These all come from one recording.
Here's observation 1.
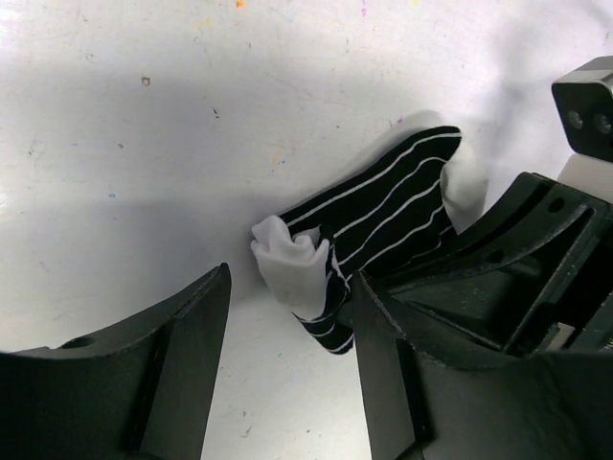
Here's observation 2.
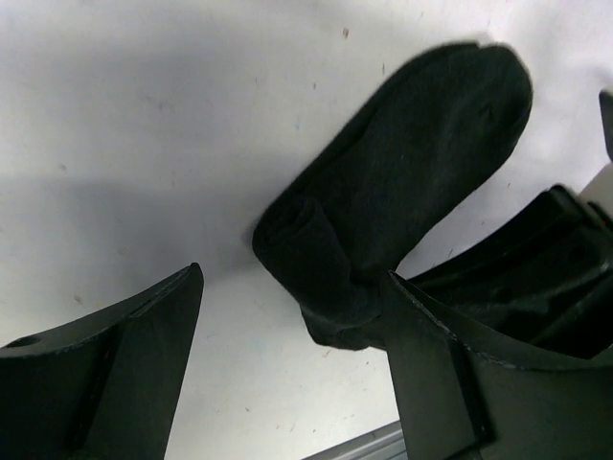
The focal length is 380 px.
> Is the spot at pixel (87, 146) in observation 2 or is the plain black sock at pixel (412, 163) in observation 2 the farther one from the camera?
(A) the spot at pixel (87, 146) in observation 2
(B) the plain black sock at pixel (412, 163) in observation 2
B
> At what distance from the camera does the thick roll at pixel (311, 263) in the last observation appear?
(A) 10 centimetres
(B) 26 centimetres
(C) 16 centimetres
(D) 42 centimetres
C
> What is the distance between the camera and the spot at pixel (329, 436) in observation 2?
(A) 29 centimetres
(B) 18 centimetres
A
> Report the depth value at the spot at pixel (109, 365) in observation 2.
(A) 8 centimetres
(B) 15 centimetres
A
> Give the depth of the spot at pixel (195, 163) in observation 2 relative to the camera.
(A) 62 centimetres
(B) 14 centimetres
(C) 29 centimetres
B
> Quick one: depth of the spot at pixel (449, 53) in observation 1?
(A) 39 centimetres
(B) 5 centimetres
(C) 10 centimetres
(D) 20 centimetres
D
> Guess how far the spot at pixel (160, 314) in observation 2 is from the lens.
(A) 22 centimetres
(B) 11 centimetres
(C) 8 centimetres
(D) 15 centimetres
B
